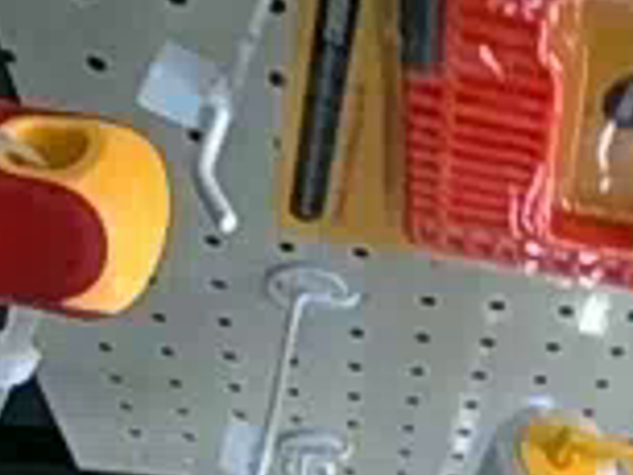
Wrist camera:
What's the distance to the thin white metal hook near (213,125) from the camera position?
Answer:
19.6 centimeters
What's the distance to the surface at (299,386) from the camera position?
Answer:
44.1 centimeters
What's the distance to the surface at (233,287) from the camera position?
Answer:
38.0 centimeters
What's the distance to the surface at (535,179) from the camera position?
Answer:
18.6 centimeters
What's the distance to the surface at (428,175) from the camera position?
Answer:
19.0 centimeters
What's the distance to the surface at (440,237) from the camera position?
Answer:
20.3 centimeters
